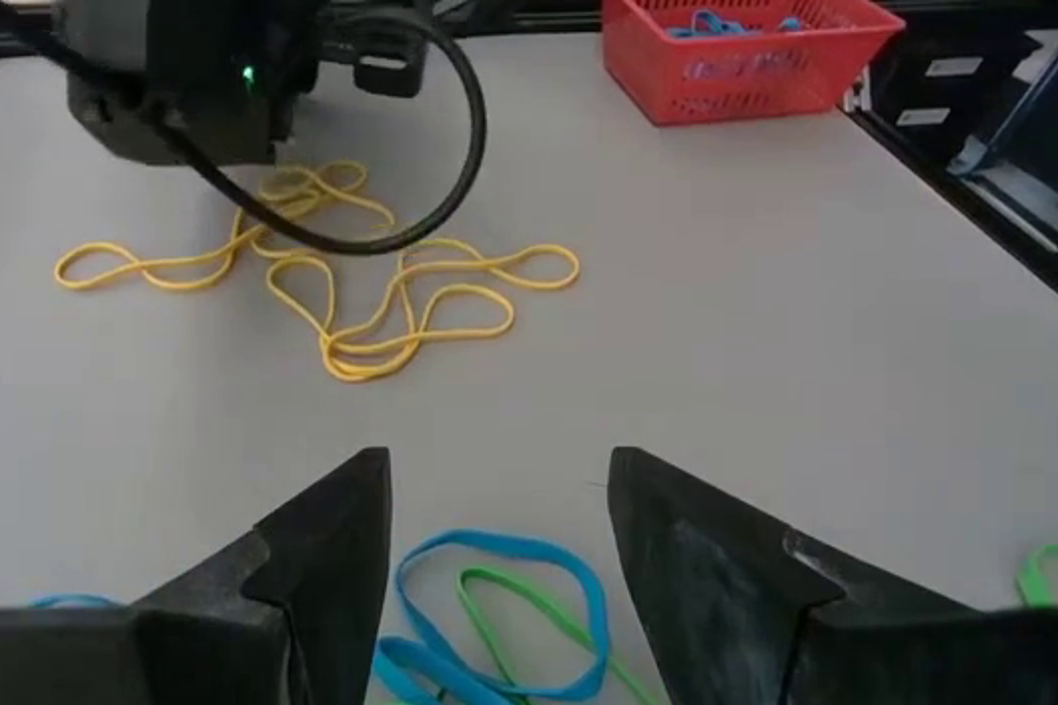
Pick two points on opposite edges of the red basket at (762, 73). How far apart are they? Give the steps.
Physical size ≈ 15.7 cm
Edges: (606, 62), (868, 62)
Size in pixels = 868 - 606 = 262 px
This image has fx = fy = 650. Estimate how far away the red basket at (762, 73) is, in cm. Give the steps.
Distance from the camera = focal length * physical size / size in pixels = 650 * 15.7 / 262 = 39.0 cm
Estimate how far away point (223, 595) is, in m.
0.060
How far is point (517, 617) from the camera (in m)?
0.195
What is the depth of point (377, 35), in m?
0.307
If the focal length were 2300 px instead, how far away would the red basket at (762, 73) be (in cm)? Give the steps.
Distance from the camera = focal length * physical size / size in pixels = 2300 * 15.7 / 262 = 137.8 cm
